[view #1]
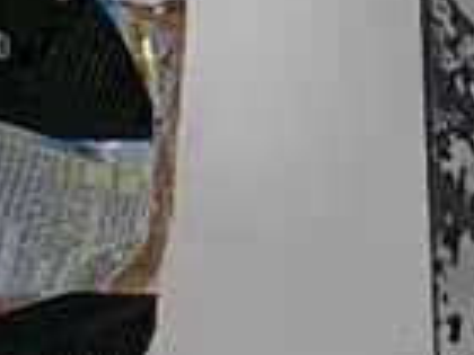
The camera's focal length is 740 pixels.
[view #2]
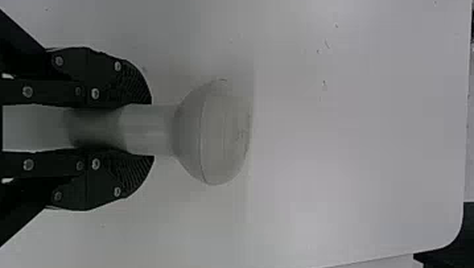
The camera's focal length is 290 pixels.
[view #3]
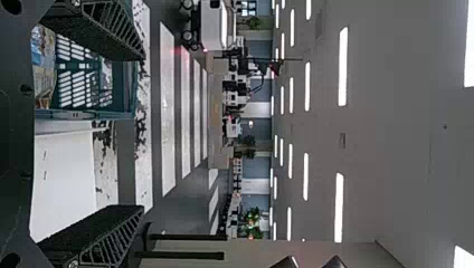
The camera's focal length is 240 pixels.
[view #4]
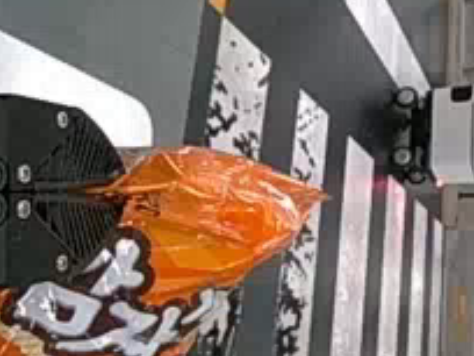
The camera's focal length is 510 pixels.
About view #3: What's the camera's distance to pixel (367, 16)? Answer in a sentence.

It's 321.0 cm away.

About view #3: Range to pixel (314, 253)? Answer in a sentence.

It's about 269.0 cm away.

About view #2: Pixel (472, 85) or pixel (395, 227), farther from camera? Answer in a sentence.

I'd go with pixel (472, 85).

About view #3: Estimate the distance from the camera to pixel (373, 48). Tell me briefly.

306.0 cm, roughly.

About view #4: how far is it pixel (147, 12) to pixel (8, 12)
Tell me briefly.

About 51.1 cm.

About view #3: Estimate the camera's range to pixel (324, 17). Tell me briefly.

498.6 cm, roughly.

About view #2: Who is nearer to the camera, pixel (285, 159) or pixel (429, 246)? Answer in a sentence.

Pixel (285, 159) is closer to the camera.

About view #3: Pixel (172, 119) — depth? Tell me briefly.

Estimated at 356.5 cm.

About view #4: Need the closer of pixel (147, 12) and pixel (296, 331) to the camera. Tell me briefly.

Looks like pixel (147, 12).

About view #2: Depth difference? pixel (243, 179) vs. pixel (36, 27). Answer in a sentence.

Depth difference is 5.6 cm.

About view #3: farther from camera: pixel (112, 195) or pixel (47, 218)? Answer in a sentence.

Pixel (112, 195), it's more distant.

